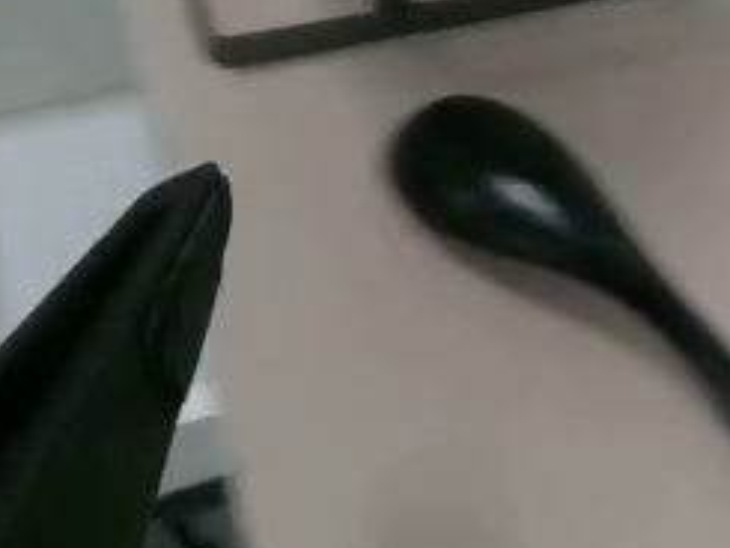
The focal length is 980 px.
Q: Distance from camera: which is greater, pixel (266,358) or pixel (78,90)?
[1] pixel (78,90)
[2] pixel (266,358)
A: 1
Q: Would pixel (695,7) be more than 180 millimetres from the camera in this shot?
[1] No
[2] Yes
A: 2
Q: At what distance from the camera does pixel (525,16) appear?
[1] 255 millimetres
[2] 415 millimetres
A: 1
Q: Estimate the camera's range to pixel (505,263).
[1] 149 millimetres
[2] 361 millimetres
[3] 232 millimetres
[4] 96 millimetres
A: 3
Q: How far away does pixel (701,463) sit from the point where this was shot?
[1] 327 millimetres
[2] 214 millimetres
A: 2
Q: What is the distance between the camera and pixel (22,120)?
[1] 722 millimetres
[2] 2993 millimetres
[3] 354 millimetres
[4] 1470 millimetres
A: 1
